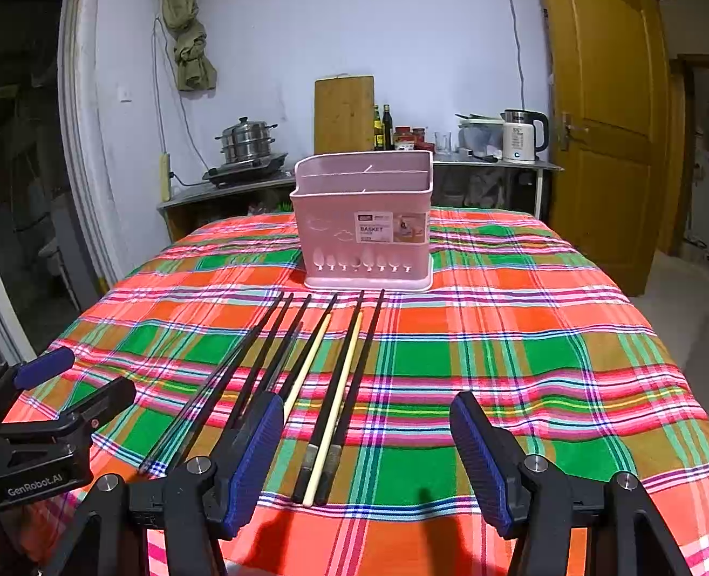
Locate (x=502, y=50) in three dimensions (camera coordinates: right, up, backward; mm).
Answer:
(762, 1286, -1304)

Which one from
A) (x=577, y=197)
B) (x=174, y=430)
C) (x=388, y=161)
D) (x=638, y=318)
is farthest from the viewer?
(x=577, y=197)

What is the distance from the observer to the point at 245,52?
4.678 ft

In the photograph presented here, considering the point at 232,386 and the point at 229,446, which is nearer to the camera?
the point at 229,446

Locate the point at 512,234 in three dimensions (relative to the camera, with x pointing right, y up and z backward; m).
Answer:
(0.239, 0.085, -0.460)

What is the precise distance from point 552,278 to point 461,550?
0.32 meters

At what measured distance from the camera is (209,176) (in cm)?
134.5

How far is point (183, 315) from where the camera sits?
0.34 meters

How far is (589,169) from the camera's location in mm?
1217

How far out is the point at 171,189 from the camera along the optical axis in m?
1.43

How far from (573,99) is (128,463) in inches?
69.94

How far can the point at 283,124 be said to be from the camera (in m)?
1.62

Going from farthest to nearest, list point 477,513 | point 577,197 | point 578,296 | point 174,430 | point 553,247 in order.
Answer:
1. point 577,197
2. point 553,247
3. point 578,296
4. point 174,430
5. point 477,513

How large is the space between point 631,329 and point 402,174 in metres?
0.28

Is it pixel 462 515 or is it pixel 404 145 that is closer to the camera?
pixel 462 515

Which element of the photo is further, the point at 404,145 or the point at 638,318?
the point at 404,145

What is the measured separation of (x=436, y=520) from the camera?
0.429 feet

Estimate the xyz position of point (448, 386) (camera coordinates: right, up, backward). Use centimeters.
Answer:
(6.7, -7.0, -22.3)

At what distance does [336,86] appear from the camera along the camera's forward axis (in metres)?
1.49

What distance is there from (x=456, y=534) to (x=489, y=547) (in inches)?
0.72

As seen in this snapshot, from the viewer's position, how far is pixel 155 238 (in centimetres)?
136.6

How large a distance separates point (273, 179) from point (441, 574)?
1397mm

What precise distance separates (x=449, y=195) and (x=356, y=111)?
2.111ft
